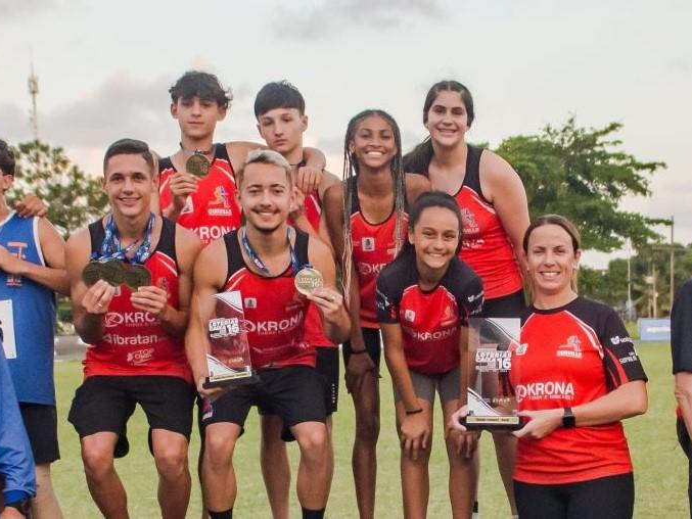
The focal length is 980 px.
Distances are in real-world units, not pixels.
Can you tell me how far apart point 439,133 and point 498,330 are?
1.87 m

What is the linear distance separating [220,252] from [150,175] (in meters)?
0.66

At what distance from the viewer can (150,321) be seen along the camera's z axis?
19.2 feet

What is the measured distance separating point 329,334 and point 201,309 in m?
0.75

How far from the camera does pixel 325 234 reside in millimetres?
6490

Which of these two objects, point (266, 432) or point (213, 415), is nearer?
point (213, 415)

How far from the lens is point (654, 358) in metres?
26.2

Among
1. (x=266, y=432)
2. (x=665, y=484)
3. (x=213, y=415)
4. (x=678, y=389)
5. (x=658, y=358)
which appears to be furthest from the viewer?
(x=658, y=358)

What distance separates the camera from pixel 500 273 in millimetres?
6500

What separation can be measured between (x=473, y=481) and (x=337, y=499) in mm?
2659

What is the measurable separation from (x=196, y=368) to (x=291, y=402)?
0.59 metres

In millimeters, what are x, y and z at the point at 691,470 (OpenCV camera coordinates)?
(1622, 991, 4605)

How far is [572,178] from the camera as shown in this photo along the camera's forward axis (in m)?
49.7

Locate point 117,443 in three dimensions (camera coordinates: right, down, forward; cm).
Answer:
(-135, 109, 583)

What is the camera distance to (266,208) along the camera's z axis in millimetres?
5656

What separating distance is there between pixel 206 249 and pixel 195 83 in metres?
1.46

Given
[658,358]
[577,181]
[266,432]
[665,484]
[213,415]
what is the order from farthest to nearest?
[577,181] → [658,358] → [665,484] → [266,432] → [213,415]

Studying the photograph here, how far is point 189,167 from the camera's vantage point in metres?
6.28

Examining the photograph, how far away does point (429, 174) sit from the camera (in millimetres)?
6562

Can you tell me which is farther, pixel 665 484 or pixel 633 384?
pixel 665 484

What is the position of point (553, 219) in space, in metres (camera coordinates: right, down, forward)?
(1.08, -0.21, 5.12)

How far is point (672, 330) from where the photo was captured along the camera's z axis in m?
4.52

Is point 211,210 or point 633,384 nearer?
point 633,384
